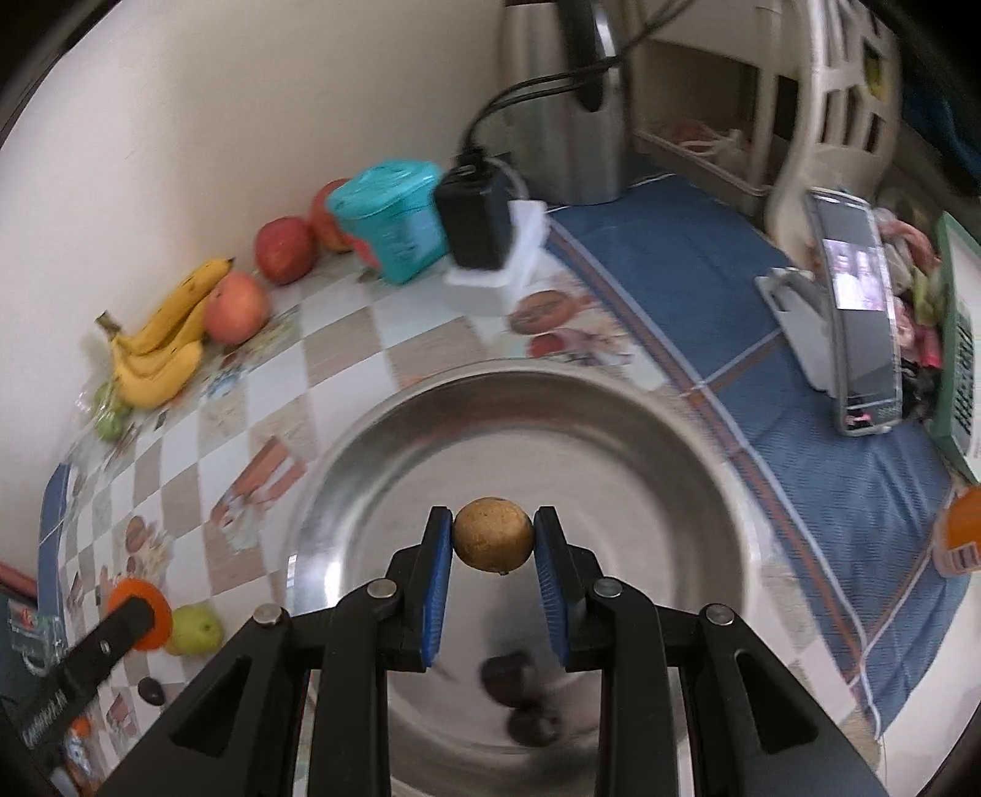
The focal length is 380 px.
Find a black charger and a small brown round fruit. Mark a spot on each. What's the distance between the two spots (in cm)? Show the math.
Black charger: at (473, 215), depth ≈ 20.3 cm
Small brown round fruit: at (494, 535), depth ≈ 10.9 cm
Offset in the image plane ≈ 15.9 cm
Depth offset = 20.3 − 10.9 = 9.4 cm
Distance = √(offset in the image plane² + depth offset²) = √(15.9² + 9.4²) = 18.5 cm
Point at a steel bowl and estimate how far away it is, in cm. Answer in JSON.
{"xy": [614, 405], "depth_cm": 18.5}
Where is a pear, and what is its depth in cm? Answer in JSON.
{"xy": [197, 629], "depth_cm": 16.2}
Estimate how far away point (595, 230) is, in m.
0.292
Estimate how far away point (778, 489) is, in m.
0.167
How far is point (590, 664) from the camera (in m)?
0.063
